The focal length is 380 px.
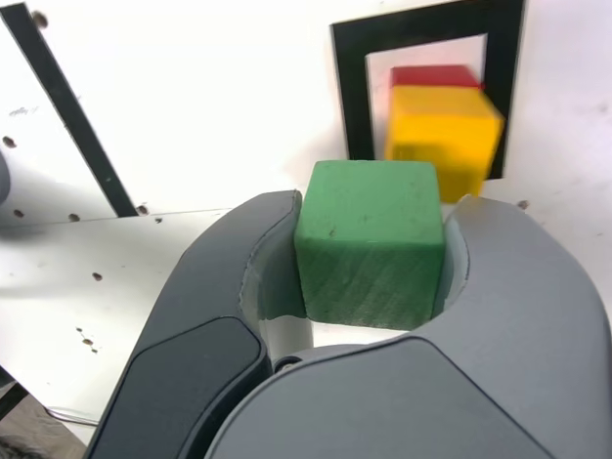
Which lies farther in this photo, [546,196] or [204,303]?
[546,196]

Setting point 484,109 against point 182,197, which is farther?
point 182,197

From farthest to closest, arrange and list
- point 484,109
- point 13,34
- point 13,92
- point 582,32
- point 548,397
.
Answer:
point 13,92 → point 13,34 → point 582,32 → point 484,109 → point 548,397

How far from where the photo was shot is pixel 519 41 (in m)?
0.199

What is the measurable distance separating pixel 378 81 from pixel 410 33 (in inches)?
1.14

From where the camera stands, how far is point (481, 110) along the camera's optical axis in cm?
15.3

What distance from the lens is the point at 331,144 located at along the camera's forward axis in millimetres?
246

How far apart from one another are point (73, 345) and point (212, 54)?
1.240 feet

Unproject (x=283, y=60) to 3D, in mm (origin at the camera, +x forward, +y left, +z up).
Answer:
(218, 13, 97)

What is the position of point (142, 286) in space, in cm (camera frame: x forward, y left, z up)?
(35.2, 15.2, -5.3)

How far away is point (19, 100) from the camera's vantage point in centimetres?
25.4

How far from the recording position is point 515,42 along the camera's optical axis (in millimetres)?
199

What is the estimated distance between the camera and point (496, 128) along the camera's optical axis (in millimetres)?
149

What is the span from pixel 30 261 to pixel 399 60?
0.361 m

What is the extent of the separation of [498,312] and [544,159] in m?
0.212

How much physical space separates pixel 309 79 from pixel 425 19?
0.227ft

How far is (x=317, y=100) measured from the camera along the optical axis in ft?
0.754

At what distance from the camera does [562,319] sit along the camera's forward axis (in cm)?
6.3

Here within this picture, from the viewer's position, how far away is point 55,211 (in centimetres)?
31.0

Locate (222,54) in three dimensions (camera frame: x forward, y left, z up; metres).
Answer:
(0.221, 0.049, 0.102)

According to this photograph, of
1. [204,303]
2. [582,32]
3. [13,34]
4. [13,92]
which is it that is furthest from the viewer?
[13,92]

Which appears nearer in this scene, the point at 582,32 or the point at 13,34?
the point at 582,32

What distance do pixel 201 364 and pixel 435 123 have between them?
12.7cm
